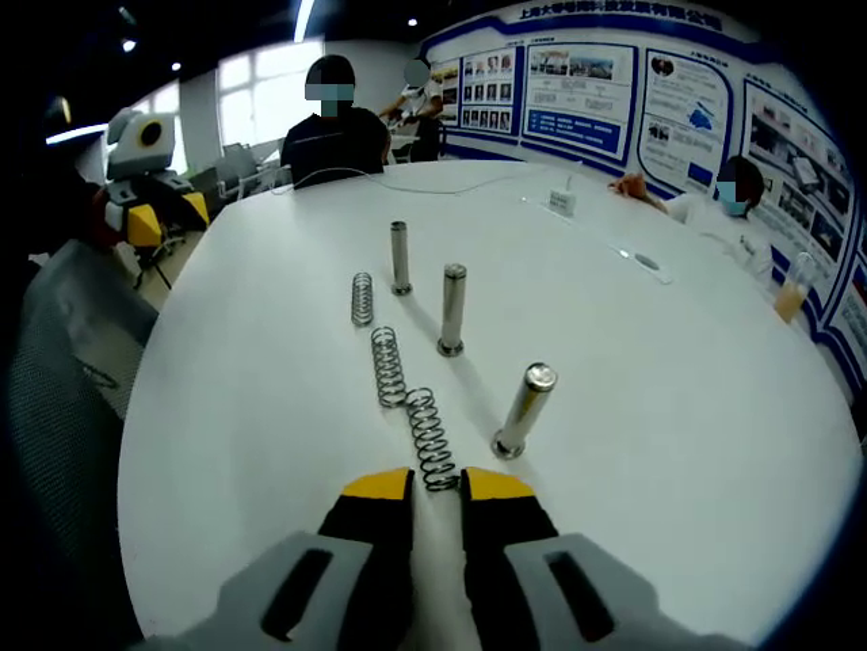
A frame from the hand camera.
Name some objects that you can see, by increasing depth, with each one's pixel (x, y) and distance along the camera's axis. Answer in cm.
1. silver metal pin: [538, 380]; 9.1 cm
2. metal spring: [436, 467]; 12.5 cm
3. metal spring: [388, 365]; 17.0 cm
4. silver metal pin: [450, 342]; 17.3 cm
5. metal spring: [362, 303]; 21.4 cm
6. silver metal pin: [401, 285]; 22.1 cm
7. white power adapter: [562, 202]; 38.7 cm
8. gray chair: [239, 172]; 145.4 cm

